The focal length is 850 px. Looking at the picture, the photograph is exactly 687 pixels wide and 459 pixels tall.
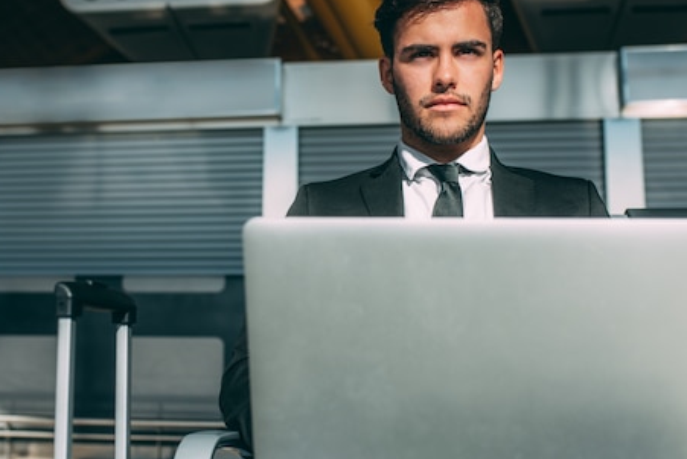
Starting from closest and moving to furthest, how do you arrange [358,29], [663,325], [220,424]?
[663,325] < [220,424] < [358,29]

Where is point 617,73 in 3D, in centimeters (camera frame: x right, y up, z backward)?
(132, 75, -414)

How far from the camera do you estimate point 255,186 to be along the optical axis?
4284mm

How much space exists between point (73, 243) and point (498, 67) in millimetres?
3301

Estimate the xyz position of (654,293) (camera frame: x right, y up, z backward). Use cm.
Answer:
(26, -5, -72)

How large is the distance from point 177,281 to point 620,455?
3.50 metres

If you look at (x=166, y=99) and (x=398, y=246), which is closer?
(x=398, y=246)

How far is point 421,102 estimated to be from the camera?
137 cm

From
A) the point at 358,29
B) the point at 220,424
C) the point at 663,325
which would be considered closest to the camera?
the point at 663,325

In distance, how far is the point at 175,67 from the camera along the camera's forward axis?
14.2 feet

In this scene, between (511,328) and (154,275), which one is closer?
(511,328)

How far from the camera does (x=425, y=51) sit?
1.35 metres

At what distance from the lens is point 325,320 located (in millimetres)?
747

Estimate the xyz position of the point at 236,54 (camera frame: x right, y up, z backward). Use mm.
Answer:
(-614, 1009, -4864)

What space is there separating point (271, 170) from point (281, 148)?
117 millimetres

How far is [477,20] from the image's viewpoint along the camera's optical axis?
4.51 ft

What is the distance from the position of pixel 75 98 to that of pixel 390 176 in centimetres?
329

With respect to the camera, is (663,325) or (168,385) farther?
(168,385)

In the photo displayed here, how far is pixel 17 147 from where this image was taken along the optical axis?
4.44 meters

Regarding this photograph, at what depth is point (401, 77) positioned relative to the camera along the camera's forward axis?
1.37 m

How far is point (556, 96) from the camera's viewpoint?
415 cm

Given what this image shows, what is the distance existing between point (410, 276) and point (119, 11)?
4206mm

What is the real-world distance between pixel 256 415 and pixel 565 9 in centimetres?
411
